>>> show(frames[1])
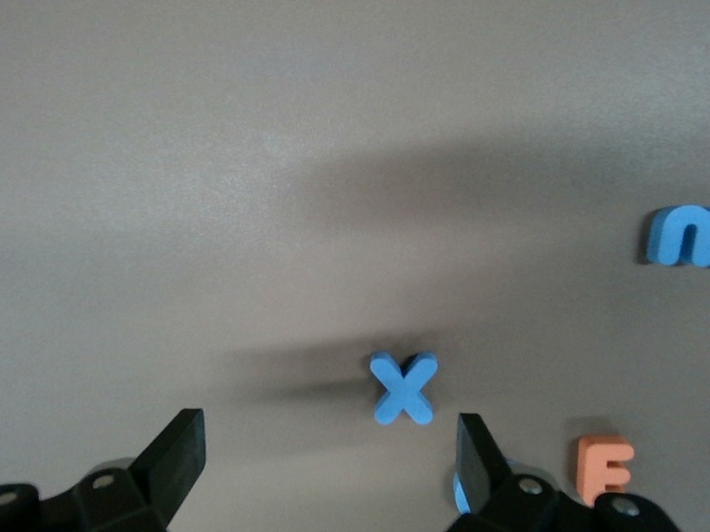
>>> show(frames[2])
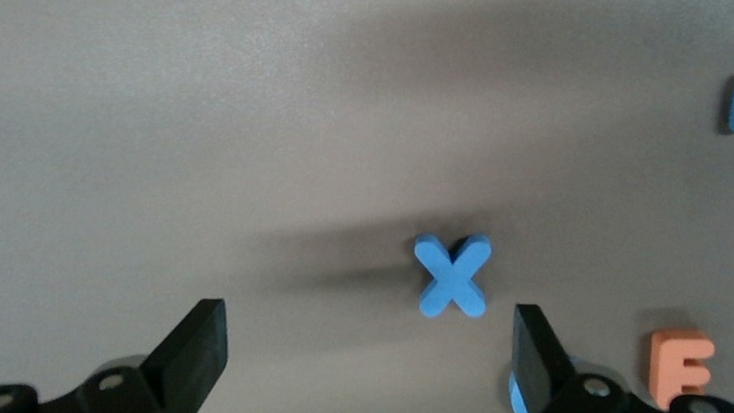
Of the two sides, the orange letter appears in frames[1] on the right.
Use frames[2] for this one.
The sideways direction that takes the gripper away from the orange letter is left.
